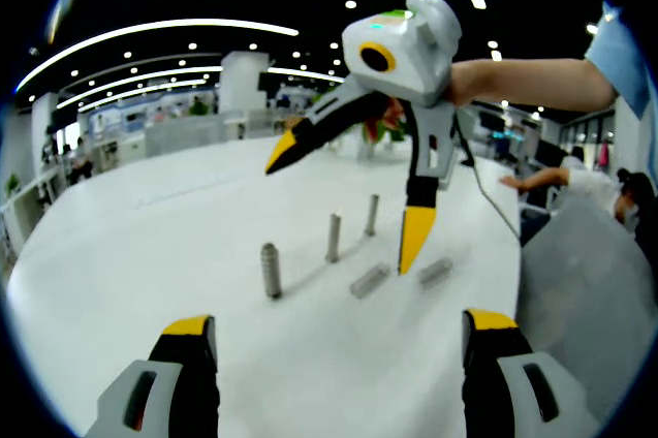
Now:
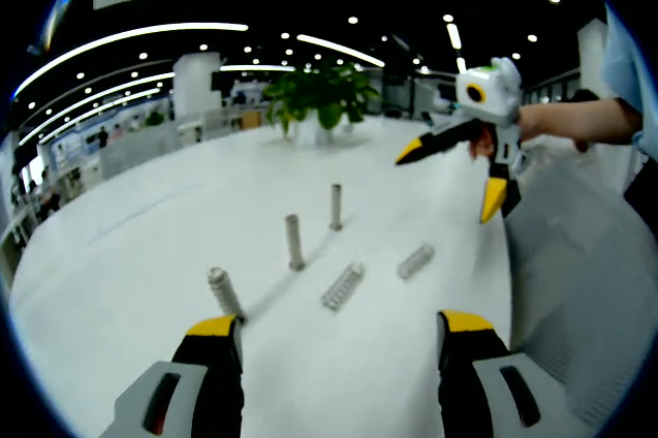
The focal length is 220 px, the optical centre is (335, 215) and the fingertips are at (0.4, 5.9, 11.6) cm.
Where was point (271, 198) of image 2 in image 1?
[312, 200]
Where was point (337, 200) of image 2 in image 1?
[374, 209]
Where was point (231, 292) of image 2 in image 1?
[277, 267]
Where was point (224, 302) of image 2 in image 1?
[269, 274]
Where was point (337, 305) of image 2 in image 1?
[362, 296]
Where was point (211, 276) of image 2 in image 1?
[263, 249]
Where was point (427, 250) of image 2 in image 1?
[446, 264]
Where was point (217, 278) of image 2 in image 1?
[268, 251]
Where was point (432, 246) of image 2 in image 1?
[451, 261]
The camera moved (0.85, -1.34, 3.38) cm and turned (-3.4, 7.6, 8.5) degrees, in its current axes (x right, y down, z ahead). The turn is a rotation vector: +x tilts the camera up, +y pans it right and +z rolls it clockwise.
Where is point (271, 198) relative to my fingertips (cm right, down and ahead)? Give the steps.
Same point in image 1: (312, 200)
Lens distortion: small
Corrected for the turn = (312, 200) rotated by (3.4, -7.6, -8.5) degrees = (279, 192)
Disparity in x = 279 − 271 = 8 px, too small to triangulate
Depth ≈ 34.7 cm
Right of the camera ≈ -10.5 cm
Down from the camera ≈ -2.6 cm
From the fingertips = (right, down, depth) − fingertips = (-10.5, -2.6, 34.7) − (0.4, 5.9, 11.6) = (-10.9, -8.5, 23.1) cm
If I closed now, would that point be between the fingertips? no
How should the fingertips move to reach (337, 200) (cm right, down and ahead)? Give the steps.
Same point in image 1: (374, 209)
Lens distortion: small
Corrected for the turn = (374, 209) rotated by (3.4, -7.6, -8.5) degrees = (342, 193)
Disparity in y = 193 − 200 = -7 px, too small to triangulate
Depth ≈ 25.4 cm
Right of the camera = (x − centre x) × depth ÷ focal length = (337 − 335) × 25.4 ÷ 220 = 0.2 cm
Down from the camera = (y − centre y) × depth ÷ focal length = (200 − 215) × 25.4 ÷ 220 = -1.7 cm
From the fingertips = (right, down, depth) − fingertips = (0.2, -1.7, 25.4) − (0.4, 5.9, 11.6) = (-0.2, -7.6, 13.8) cm
If I closed now, would that point be between the fingertips? no
